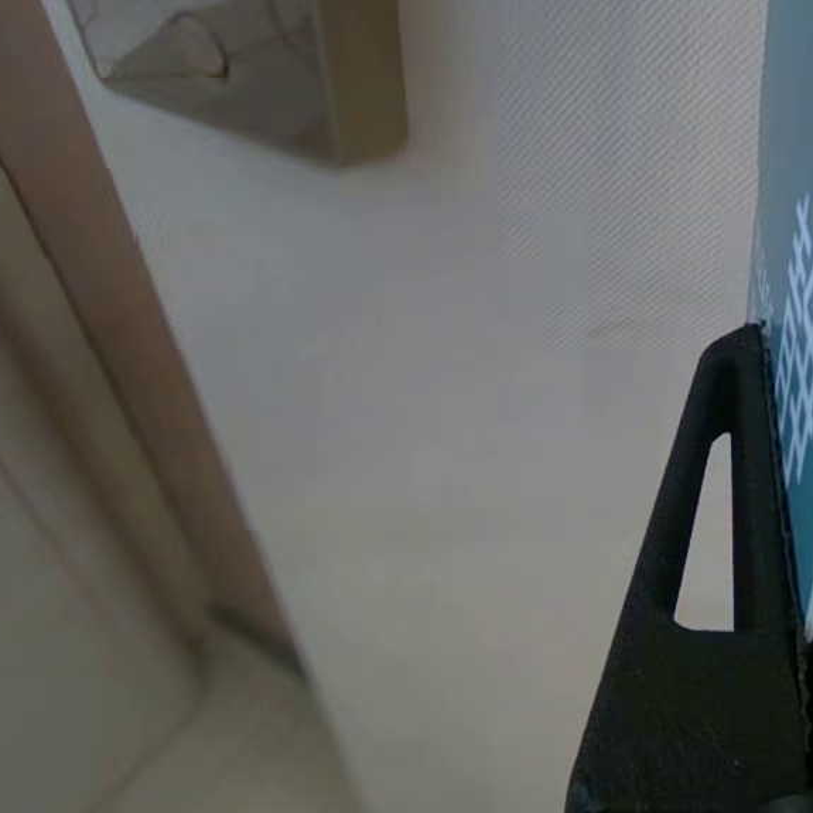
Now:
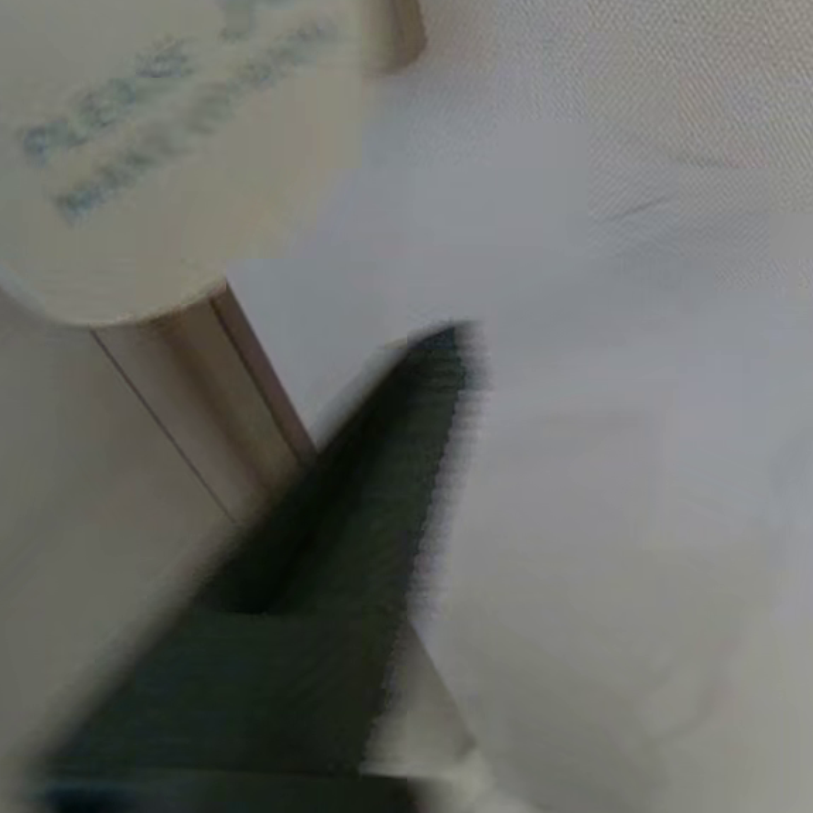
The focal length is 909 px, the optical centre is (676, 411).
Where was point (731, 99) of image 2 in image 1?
[670, 321]
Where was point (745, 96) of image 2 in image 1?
[686, 321]
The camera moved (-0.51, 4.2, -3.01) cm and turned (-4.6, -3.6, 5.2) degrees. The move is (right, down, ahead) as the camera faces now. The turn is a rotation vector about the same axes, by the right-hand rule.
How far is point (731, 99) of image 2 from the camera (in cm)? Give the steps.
In image 1: (670, 321)
Lens distortion: small
Without the rotation = (670, 321) rotated by (4.6, 3.6, -5.2) degrees = (716, 245)
Parallax in y = 245 - 99 = 146 px
Pixels from centre = 245 - 411 = -166 px
Depth = (focal length * move down - pixels from centre * move ahead) / parallax = (909 * 4.2 - (-166) * (-3.01)) / 146 = (3817.8 - 499.66) / 146 = 3318.14 / 146 = 22.7 cm
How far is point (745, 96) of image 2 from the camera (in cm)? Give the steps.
In image 1: (686, 321)
Lens distortion: small
Without the rotation = (686, 321) rotated by (4.6, 3.6, -5.2) degrees = (732, 243)
Parallax in y = 243 - 96 = 147 px
Pixels from centre = 243 - 411 = -168 px
Depth = (focal length * move down - pixels from centre * move ahead) / parallax = (909 * 4.2 - (-168) * (-3.01)) / 147 = (3817.8 - 505.68) / 147 = 3312.12 / 147 = 22.5 cm
